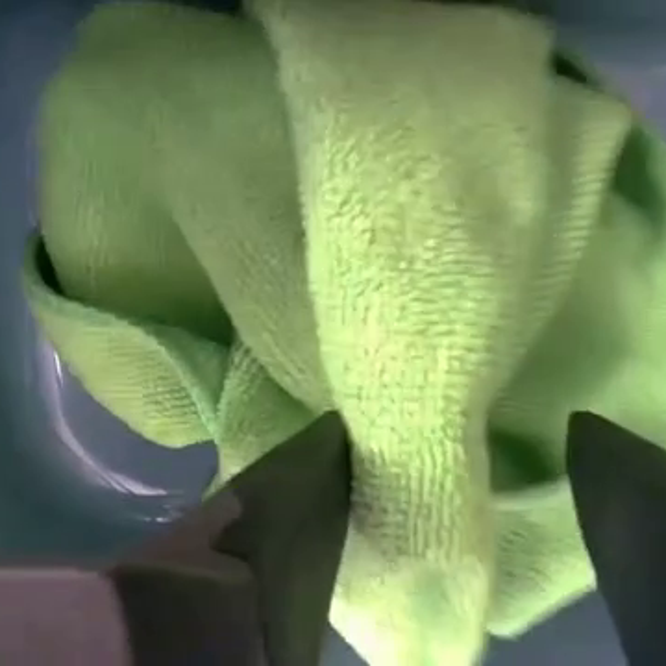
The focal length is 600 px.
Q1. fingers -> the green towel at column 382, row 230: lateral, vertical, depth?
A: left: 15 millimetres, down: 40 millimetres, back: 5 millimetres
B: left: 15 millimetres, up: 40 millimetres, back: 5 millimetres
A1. B

